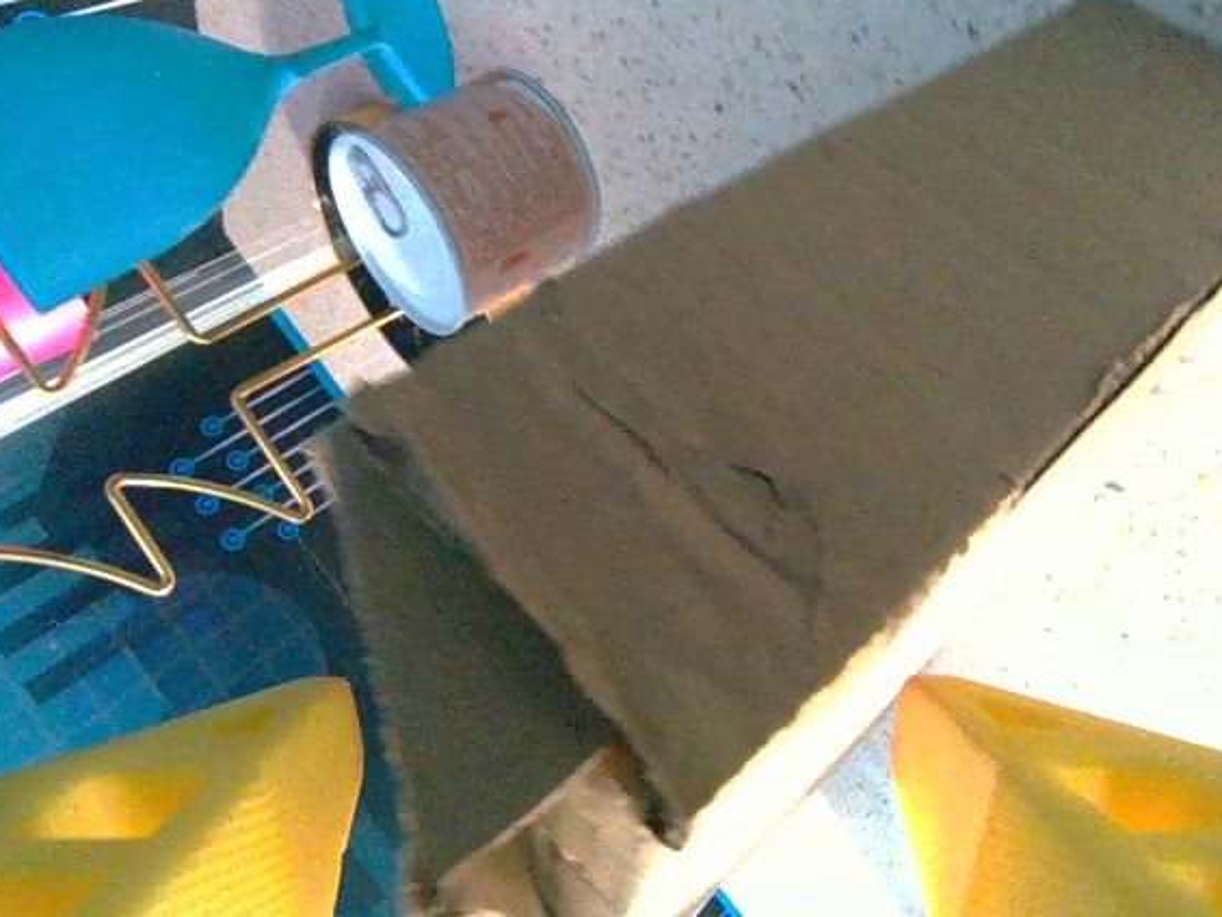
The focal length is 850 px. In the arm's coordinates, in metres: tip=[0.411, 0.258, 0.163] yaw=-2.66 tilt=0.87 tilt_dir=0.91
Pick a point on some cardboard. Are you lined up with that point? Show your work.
Cardboard: at (727, 450)
Spot straight below the gripper: (1183, 211)
Error right in the picture ≈ -0.008 m
Error up in the picture ≈ 0.022 m, ignoring height (the point only appears below the landing spot because of the viewpoint)
Picture right, in the arm's axes = (cos(yaw), sin(yaw)) = (cos(-2.66), sin(-2.66)) = (-0.886, -0.463)
Picture up, in the arm's axes = (-sin(yaw), cos(yaw)) = (0.463, -0.886)
Move = error right × picture right + error up × picture up = -0.008 × (-0.886, -0.463) + 0.022 × (0.463, -0.886) = (0.017, -0.016) m
Target = tip + move = (0.411, 0.258) + (0.017, -0.016) = (0.428, 0.242) m
Length of the move = √(0.017² + (-0.016)²) = 0.023 m
Lined up (within 0.02 m)? 0.023 ≥ 0.02, so no
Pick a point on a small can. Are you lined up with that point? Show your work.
Small can: at (463, 197)
Spot straight below the gripper: (1183, 211)
Error right in the picture ≈ -0.176 m
Error up in the picture ≈ -0.050 m
Picture right, in the arm's axes = (cos(yaw), sin(yaw)) = (cos(-2.66), sin(-2.66)) = (-0.886, -0.463)
Picture up, in the arm's axes = (-sin(yaw), cos(yaw)) = (0.463, -0.886)
Move = error right × picture right + error up × picture up = -0.176 × (-0.886, -0.463) + (-0.050) × (0.463, -0.886) = (0.133, 0.126) m
Target = tip + move = (0.411, 0.258) + (0.133, 0.126) = (0.544, 0.384) m
Length of the move = √(0.133² + 0.126²) = 0.183 m
Lined up (within 0.02 m)? 0.183 ≥ 0.02, so no
